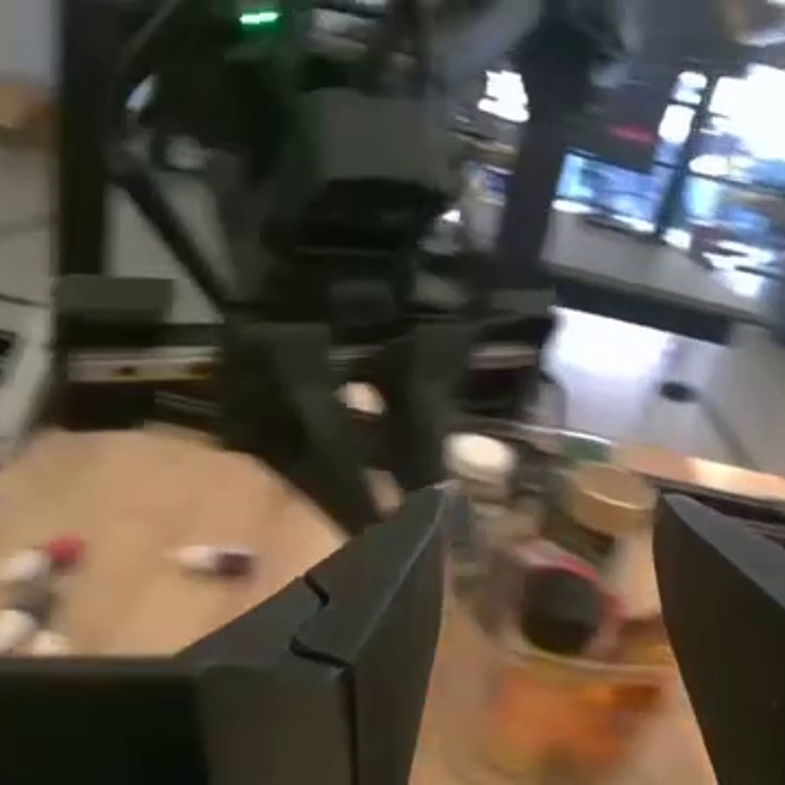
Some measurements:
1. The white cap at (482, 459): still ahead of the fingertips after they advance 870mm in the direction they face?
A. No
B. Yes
A
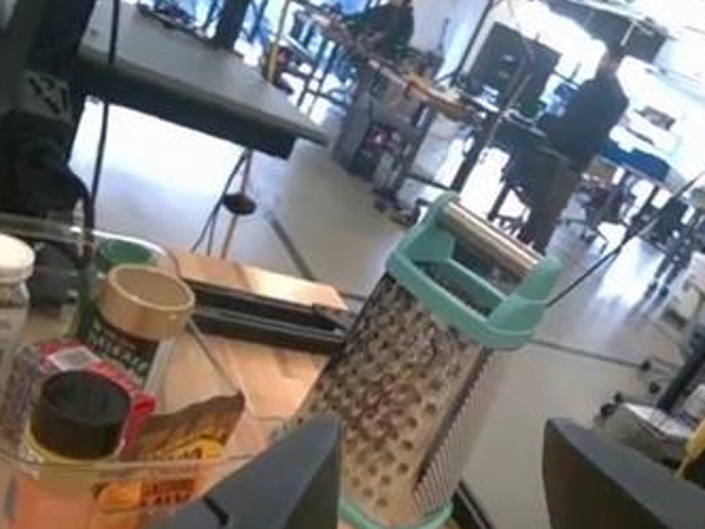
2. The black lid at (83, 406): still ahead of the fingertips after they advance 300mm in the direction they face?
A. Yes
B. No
B
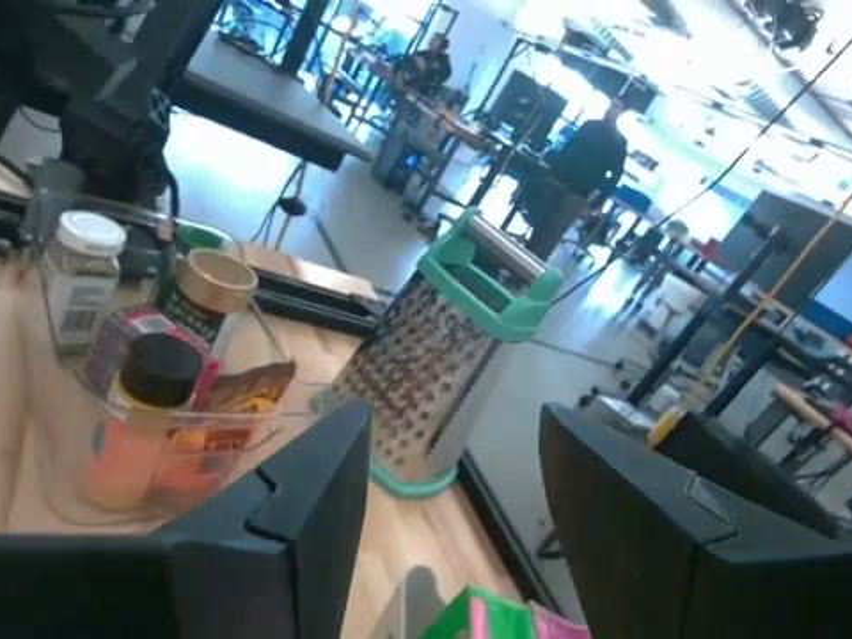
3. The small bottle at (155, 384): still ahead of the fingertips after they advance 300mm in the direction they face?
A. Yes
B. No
B
